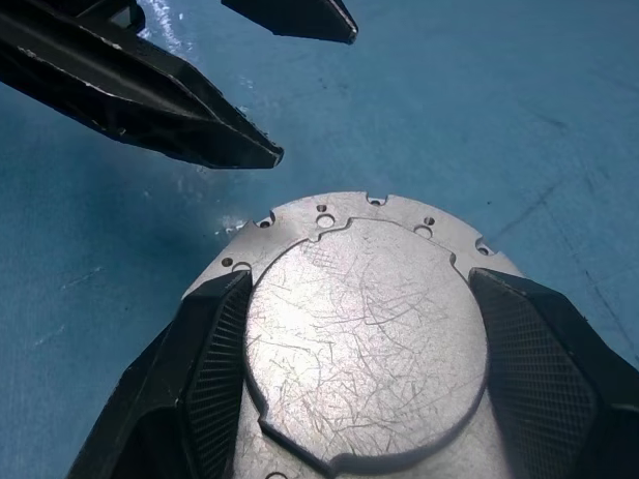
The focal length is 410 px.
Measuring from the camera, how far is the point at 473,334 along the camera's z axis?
0.298ft

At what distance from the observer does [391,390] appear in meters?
0.082

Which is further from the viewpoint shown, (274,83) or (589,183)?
(274,83)

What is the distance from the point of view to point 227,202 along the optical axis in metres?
0.159

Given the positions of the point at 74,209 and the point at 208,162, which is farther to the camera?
the point at 74,209

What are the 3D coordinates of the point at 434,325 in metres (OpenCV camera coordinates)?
(0.026, 0.019, 0.092)

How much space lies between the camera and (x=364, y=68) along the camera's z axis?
215mm

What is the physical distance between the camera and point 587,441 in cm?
6.1

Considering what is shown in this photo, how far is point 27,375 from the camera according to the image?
0.395ft

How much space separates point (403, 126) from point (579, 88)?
0.093 m

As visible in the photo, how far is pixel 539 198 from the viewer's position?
0.514 ft

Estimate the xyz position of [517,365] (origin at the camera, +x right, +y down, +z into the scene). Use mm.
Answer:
(39, 25, 81)

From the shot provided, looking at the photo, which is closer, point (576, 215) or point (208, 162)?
point (208, 162)

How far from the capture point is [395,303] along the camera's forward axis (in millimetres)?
94

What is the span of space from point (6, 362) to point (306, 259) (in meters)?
0.100

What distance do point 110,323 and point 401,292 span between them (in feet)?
0.309

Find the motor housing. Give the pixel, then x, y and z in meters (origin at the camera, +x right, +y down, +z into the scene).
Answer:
(365, 330), at (0.010, 0.020, 0.090)

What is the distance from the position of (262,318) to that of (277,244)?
2.4 cm
